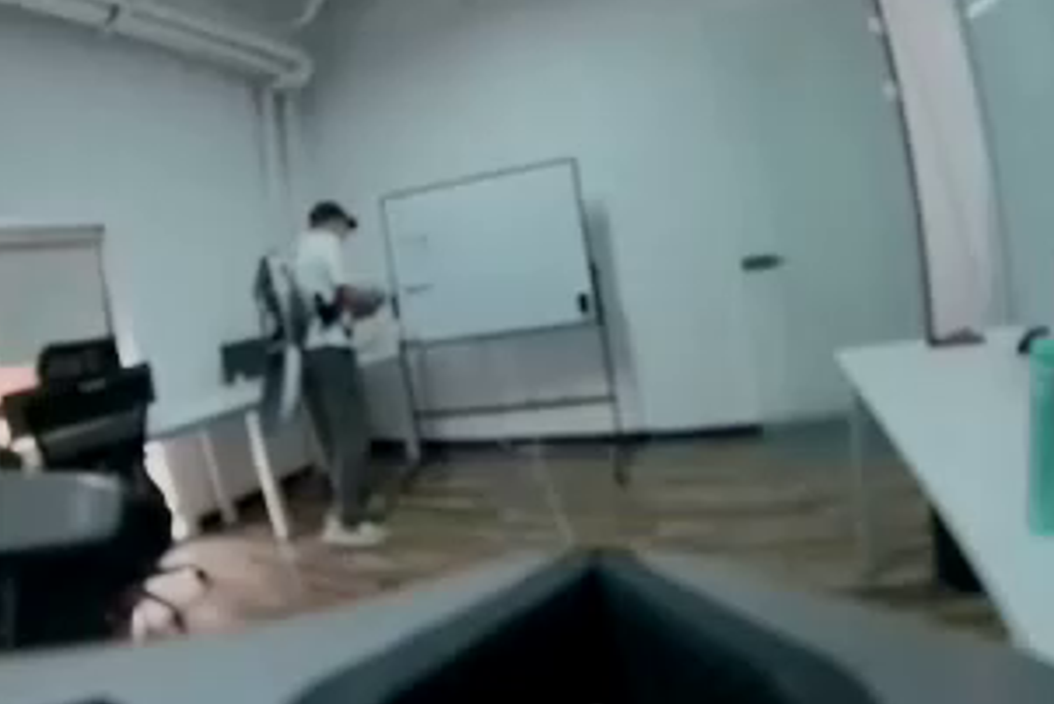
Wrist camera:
Input: the whiteboard located at (491,253), width
Tell me briefly.
Output: Around 107 cm across.
Input: From where this photo was taken, how far away is the whiteboard located at (491,253)? Tell me briefly.
Output: Roughly 275 cm.
